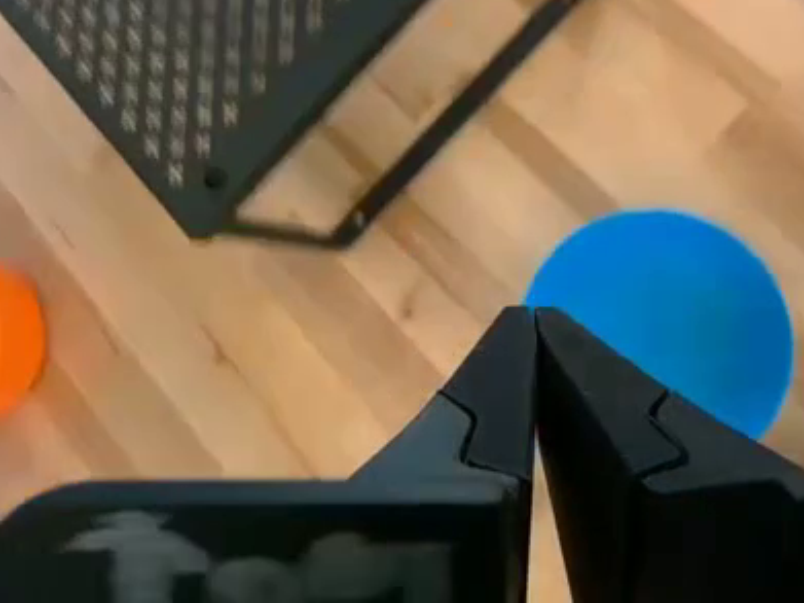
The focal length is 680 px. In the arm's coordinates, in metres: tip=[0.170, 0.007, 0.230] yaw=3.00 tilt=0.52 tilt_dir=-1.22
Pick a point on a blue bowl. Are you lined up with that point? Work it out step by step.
Blue bowl: pixel (681, 320)
Spot straight below the gripper: (629, 309)
Offset right in the image ≈ 0.026 m
Offset up in the image ≈ -0.005 m
Image right, in the arm's axes = (cos(yaw), sin(yaw)) = (cos(3.00), sin(3.00)) = (-0.990, 0.141)
Image up, in the arm's axes = (-sin(yaw), cos(yaw)) = (-0.141, -0.990)
Move = offset right × image right + offset up × image up = 0.026 × (-0.990, 0.141) + (-0.005) × (-0.141, -0.990) = (-0.025, 0.009) m
Goal = tip + move = (0.170, 0.007) + (-0.025, 0.009) = (0.145, 0.016) m
Distance to move = √((-0.025)² + 0.009²) = 0.027 m
Lined up (within 0.02 m)? 0.027 ≥ 0.02, so no
